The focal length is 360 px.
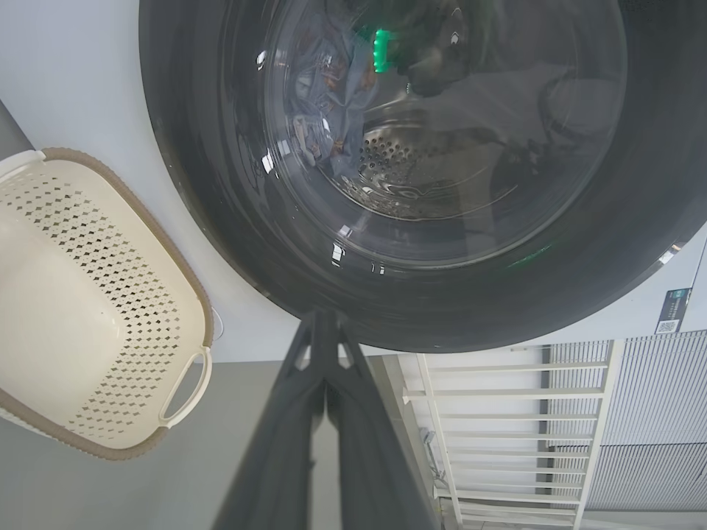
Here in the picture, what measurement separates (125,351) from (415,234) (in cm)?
41.0

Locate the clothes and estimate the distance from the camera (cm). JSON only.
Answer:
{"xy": [319, 133], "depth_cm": 37.4}

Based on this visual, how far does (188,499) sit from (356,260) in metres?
0.471

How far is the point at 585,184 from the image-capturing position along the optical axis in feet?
0.971

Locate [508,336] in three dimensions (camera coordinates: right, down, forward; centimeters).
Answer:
(15.3, 7.1, 36.4)

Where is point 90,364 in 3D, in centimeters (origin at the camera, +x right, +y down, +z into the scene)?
(-33.8, 12.8, 43.8)

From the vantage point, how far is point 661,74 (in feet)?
0.788

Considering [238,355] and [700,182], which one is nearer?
[700,182]

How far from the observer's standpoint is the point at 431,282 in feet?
1.200

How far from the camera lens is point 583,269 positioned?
31.8cm

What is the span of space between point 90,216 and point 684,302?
2.064 ft

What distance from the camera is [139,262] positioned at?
0.425m

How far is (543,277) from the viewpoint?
33.4 cm

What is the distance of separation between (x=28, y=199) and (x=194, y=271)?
188 mm

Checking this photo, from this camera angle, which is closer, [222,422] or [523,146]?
[523,146]

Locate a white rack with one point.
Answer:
(511, 426)

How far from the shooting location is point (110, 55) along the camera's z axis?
30.2 centimetres

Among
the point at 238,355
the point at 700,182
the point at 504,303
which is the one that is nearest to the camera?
the point at 700,182

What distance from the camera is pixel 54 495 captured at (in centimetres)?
36.6
